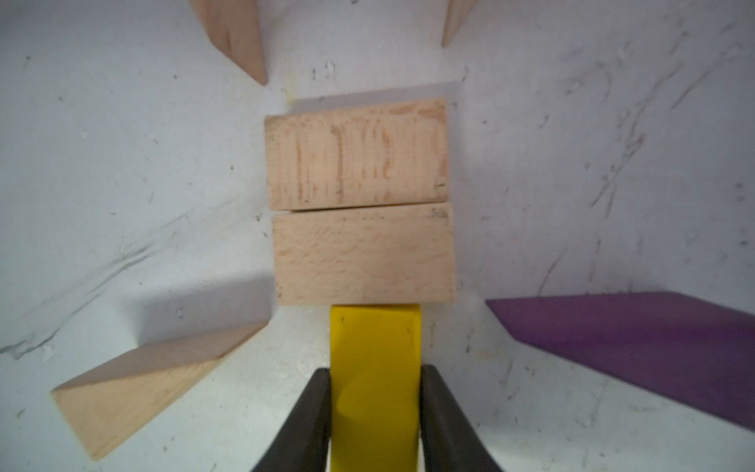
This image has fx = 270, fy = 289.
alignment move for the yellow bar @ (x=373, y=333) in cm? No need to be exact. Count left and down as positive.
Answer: (+0, -2)
